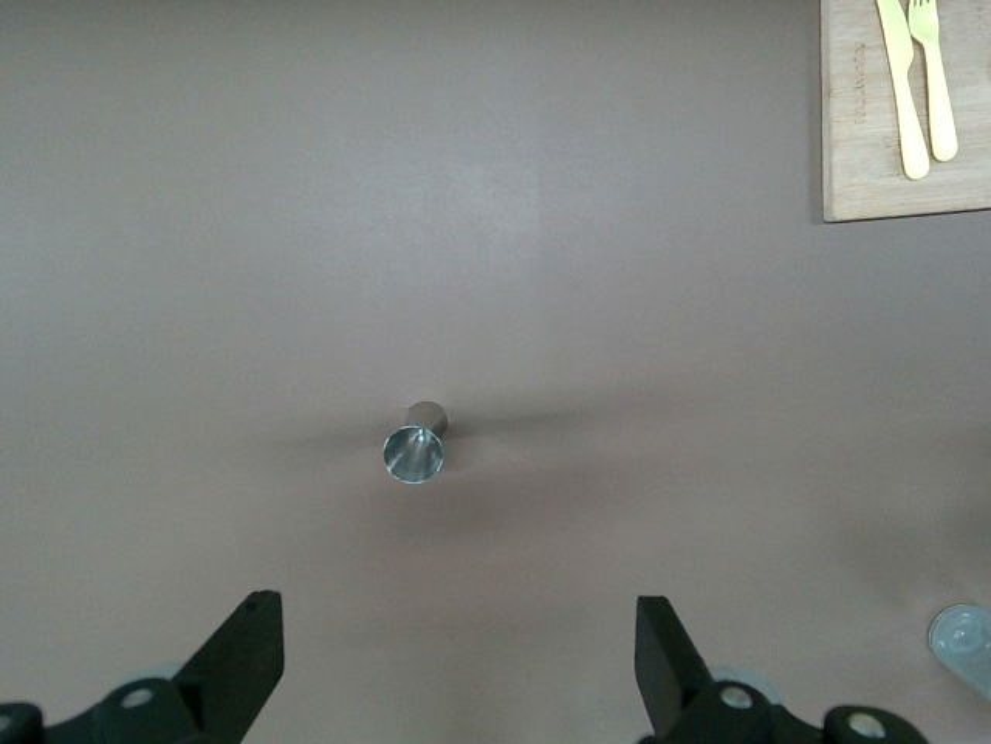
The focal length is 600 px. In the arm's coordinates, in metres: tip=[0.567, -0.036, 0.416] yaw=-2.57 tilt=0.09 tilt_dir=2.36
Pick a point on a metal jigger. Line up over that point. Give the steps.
Metal jigger: at (414, 450)
Spot straight below the gripper: (481, 364)
Gap right in the image ≈ -0.056 m
Gap up in the image ≈ -0.053 m
Image right, in the arm's axes = (cos(yaw), sin(yaw)) = (cos(-2.57), sin(-2.57)) = (-0.841, -0.541)
Image up, in the arm's axes = (-sin(yaw), cos(yaw)) = (0.541, -0.841)
Move = gap right · image right + gap up · image up = -0.056 · (-0.841, -0.541) + (-0.053) · (0.541, -0.841) = (0.018, 0.075) m
Target = tip + move = (0.567, -0.036) + (0.018, 0.075) = (0.585, 0.039) m
Length of the move = √(0.018² + 0.075²) = 0.077 m
Already lined up (within 0.02 m)? 0.077 ≥ 0.02, so no
